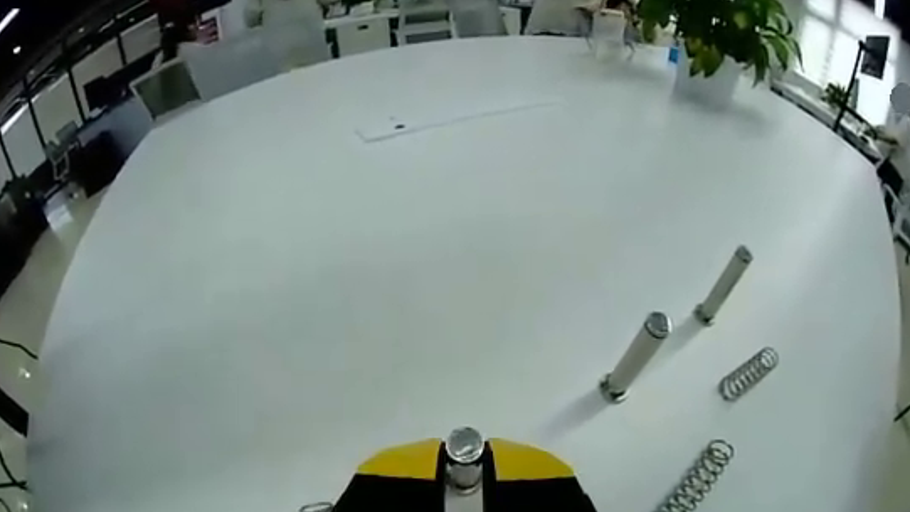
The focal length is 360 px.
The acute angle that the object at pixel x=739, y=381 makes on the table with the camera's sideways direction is 16 degrees.
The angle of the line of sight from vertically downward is 47 degrees.
